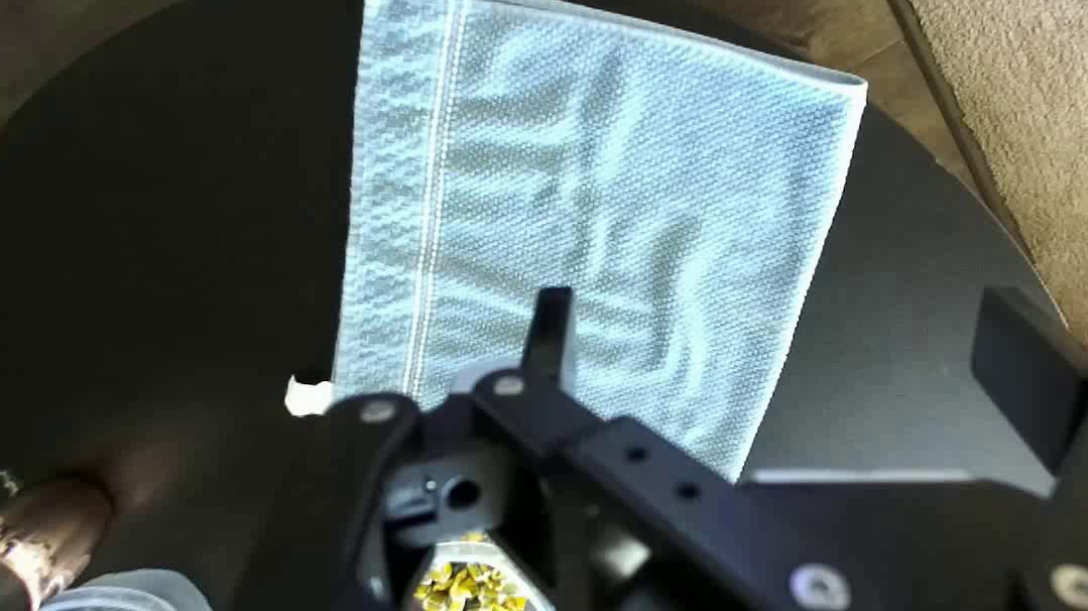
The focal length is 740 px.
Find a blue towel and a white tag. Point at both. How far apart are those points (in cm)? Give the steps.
Blue towel: pixel (637, 157), depth ≈ 50.6 cm
White tag: pixel (310, 395), depth ≈ 61.1 cm
Offset in the image plane ≈ 32.7 cm
Depth offset = 61.1 − 50.6 = 10.5 cm
Straight-line distance = √(offset in the image plane² + depth offset²) = √(32.7² + 10.5²) = 34.3 cm
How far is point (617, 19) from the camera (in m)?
0.473
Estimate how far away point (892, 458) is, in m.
0.585
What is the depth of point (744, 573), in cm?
7.2
